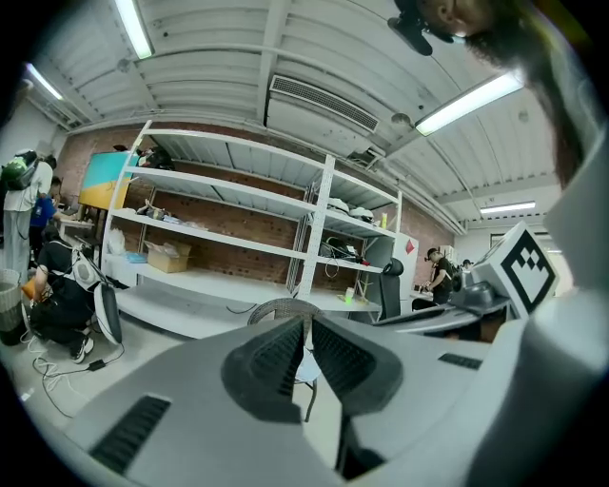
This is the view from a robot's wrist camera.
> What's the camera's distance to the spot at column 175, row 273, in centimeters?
102.9 centimeters.
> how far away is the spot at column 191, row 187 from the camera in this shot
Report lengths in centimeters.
118.3 centimeters.
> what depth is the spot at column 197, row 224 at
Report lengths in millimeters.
1141 millimeters.
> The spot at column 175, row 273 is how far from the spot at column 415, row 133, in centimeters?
313.9 centimeters.
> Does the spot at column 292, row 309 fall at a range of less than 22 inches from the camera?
No.
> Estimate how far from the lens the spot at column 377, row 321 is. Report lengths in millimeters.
1499 millimeters.
